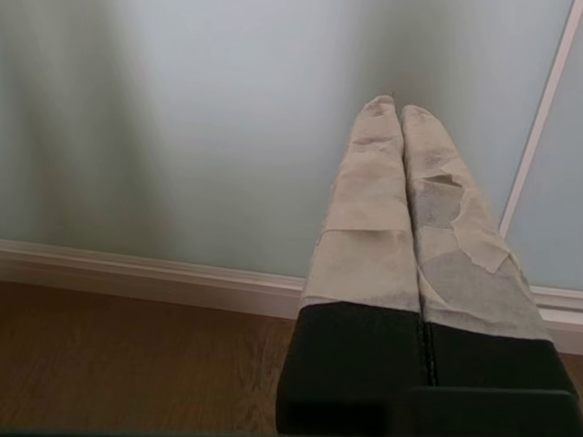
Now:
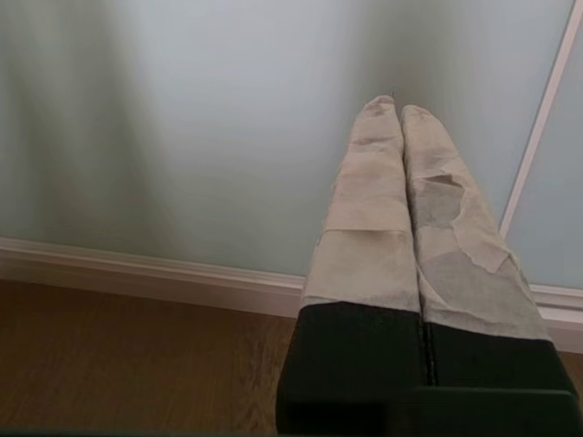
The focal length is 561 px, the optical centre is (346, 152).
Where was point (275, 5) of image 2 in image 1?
[276, 7]
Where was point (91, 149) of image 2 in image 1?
[92, 150]
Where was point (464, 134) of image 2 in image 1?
[464, 136]
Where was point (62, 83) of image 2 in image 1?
[64, 85]
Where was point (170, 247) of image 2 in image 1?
[170, 248]
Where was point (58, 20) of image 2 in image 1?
[60, 22]
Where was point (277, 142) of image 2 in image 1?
[278, 143]
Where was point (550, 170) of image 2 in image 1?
[550, 172]
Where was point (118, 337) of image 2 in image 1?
[118, 339]
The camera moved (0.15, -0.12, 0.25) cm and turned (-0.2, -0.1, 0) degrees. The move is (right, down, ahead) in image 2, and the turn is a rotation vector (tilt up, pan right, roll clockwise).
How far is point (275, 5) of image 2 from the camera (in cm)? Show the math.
Match in image 1: (276, 7)
Lens distortion: small
With the camera's turn undone = (276, 7) rotated by (0.2, 0.1, 0) degrees = (277, 5)
Disparity in x = 277 - 275 = 2 px, too small to triangulate
Estimated depth: about 62.0 cm
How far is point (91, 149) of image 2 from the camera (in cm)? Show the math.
Match in image 1: (92, 150)
Lens distortion: small
With the camera's turn undone = (92, 150) rotated by (0.2, 0.1, 0) degrees = (93, 148)
Disparity in x = 93 - 91 = 2 px, too small to triangulate
Estimated depth: about 78.7 cm
